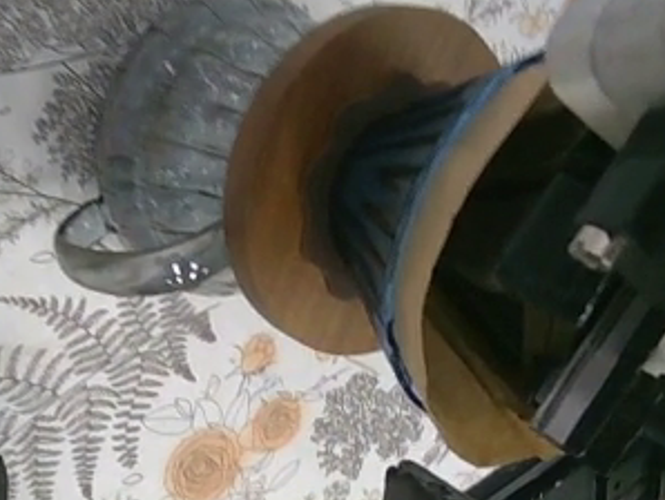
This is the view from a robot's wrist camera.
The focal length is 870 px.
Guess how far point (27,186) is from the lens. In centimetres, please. 29.8 cm.
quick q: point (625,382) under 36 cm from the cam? Yes.
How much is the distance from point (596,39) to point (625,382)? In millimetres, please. 64 mm.
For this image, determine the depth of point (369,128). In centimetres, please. 24.1 cm.
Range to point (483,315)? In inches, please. 8.4 in.
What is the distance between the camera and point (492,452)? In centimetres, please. 20.6 cm.
